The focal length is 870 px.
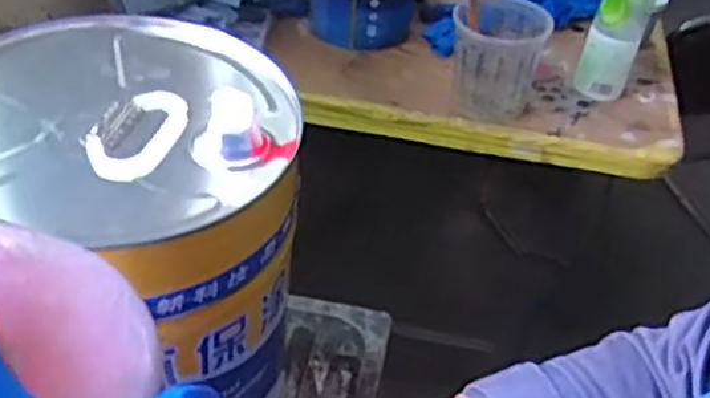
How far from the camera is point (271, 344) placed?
64.6cm

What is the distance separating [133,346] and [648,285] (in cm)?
202.1

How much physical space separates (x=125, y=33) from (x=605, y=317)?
1.71m

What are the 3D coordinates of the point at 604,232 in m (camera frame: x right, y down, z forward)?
(0.592, 0.080, 2.084)

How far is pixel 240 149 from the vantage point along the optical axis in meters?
0.55

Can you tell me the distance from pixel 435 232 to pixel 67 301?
188.3 cm

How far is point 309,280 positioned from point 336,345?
1221mm

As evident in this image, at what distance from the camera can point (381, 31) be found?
1063mm

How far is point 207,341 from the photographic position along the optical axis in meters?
0.57

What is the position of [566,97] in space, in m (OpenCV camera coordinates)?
(0.245, -0.118, 1.017)

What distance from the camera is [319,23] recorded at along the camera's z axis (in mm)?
1086

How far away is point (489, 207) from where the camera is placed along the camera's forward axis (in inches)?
82.24

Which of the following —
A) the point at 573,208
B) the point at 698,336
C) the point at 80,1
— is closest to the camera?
the point at 698,336

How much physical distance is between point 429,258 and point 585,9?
1019 millimetres

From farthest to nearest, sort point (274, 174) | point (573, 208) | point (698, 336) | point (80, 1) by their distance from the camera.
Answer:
point (573, 208) → point (80, 1) → point (274, 174) → point (698, 336)

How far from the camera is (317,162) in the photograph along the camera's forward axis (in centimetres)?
205.2

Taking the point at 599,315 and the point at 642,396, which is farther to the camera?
the point at 599,315

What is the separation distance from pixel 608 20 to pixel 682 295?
4.285ft

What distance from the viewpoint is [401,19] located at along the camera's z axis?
1064 millimetres

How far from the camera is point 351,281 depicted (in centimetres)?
209.8

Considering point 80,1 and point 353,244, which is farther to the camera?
point 353,244

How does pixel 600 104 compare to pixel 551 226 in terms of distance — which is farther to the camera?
pixel 551 226

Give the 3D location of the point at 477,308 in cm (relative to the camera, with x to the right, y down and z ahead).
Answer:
(29.5, 26.5, 211.9)
